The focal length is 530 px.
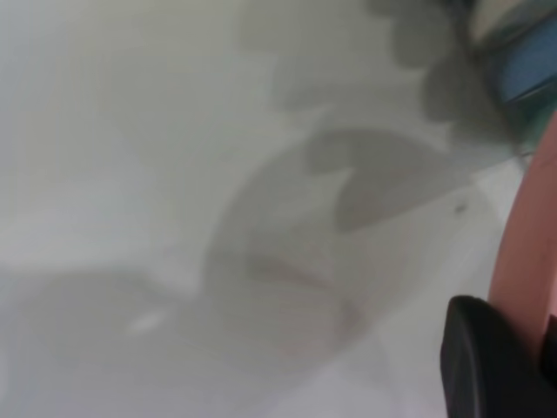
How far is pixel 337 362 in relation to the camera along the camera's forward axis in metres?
0.28

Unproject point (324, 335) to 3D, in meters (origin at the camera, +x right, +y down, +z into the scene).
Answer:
(0.021, 0.063, 0.277)

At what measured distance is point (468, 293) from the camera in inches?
12.74

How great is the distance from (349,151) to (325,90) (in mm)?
39

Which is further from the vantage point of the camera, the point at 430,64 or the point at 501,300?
the point at 430,64

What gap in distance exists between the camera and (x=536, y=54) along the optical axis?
0.27 m

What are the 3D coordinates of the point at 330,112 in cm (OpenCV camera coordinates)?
(2.7, -6.1, 31.5)

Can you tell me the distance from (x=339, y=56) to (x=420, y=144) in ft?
0.24

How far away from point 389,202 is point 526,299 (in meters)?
0.21

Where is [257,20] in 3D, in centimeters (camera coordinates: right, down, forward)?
(-1.5, -11.0, 30.2)

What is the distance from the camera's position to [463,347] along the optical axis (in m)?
0.12

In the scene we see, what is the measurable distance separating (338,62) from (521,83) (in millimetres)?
104

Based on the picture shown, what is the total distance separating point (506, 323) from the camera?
0.361 feet

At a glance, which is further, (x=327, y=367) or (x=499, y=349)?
(x=327, y=367)

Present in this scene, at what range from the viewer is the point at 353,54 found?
1.077ft

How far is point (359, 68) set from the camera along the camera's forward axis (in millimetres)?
328

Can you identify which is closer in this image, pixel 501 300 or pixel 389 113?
pixel 501 300

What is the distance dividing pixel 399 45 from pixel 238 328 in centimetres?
20.6

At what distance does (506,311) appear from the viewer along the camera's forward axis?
0.11 metres

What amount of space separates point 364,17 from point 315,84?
0.06m

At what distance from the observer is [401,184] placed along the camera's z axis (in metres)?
0.33
